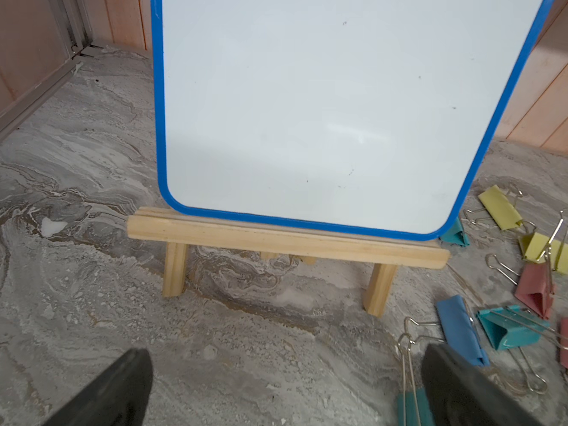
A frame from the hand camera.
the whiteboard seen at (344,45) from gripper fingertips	14.5 centimetres
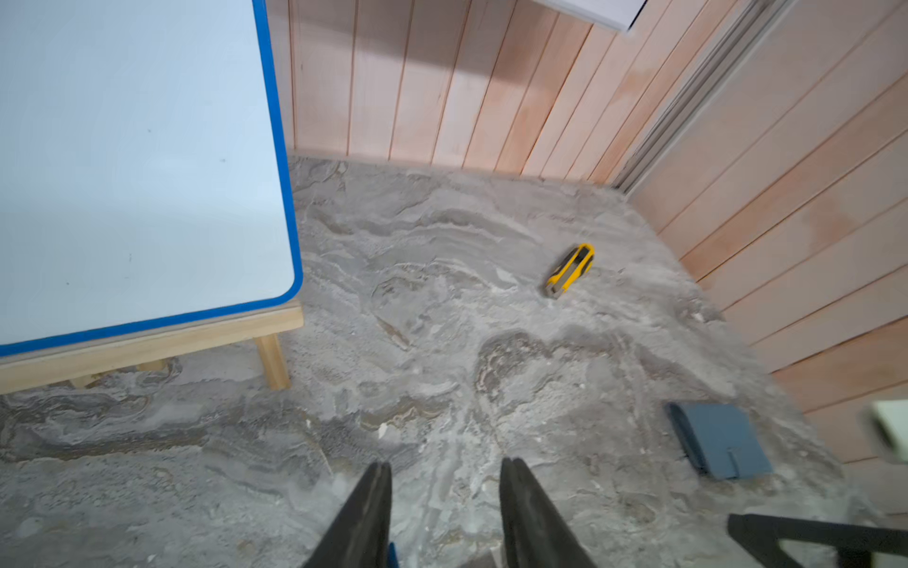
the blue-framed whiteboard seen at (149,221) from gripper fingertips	19.1 centimetres
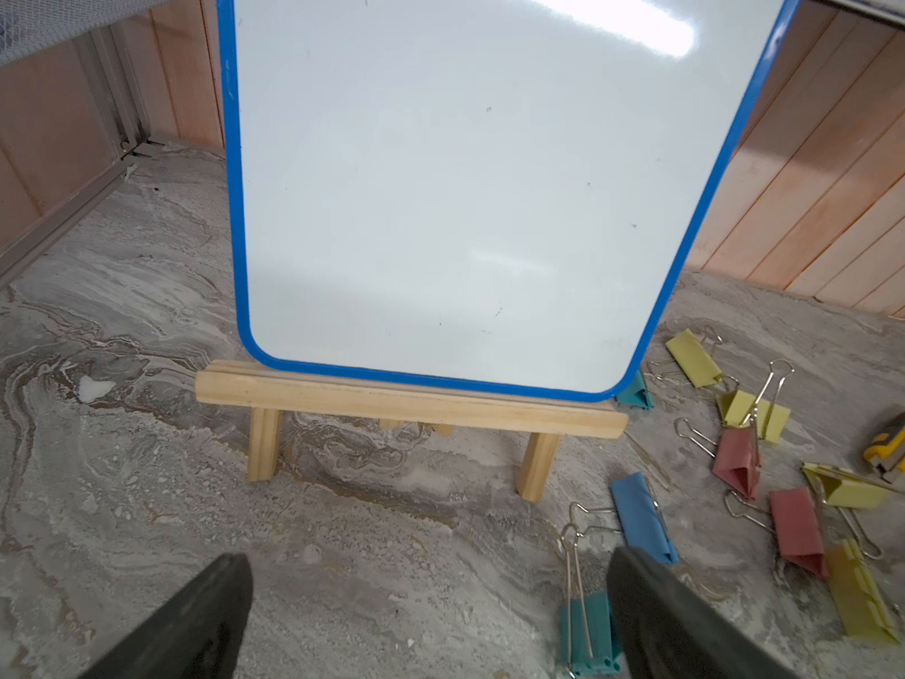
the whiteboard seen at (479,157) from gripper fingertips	14.1 centimetres
